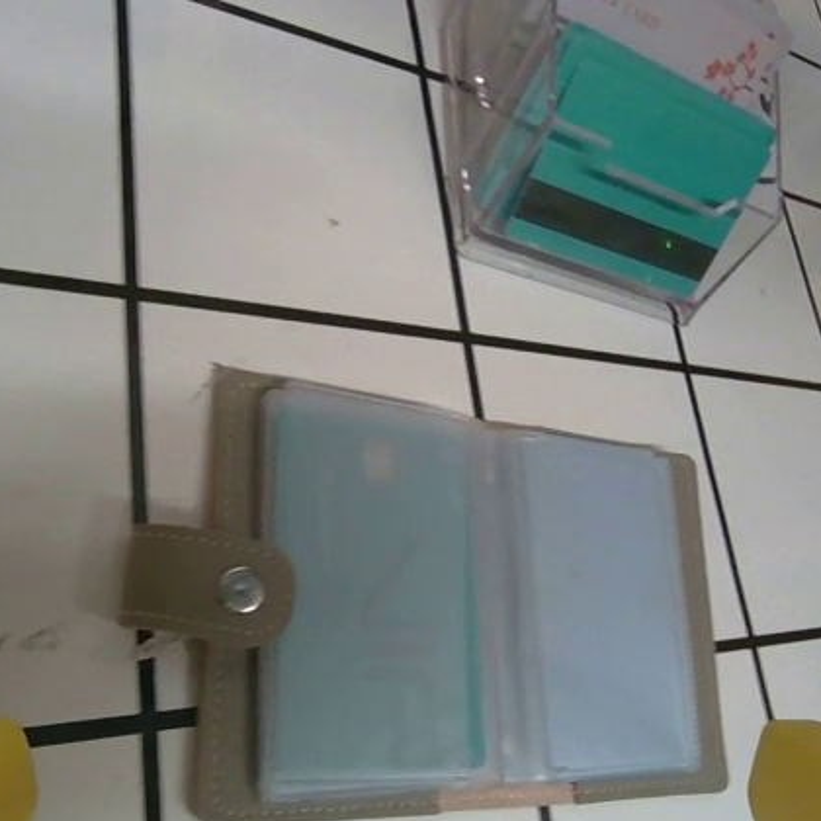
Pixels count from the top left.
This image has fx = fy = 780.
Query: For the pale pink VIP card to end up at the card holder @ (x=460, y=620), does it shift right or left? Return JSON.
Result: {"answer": "left"}
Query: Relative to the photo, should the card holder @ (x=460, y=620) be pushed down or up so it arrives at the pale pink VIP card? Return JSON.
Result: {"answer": "up"}
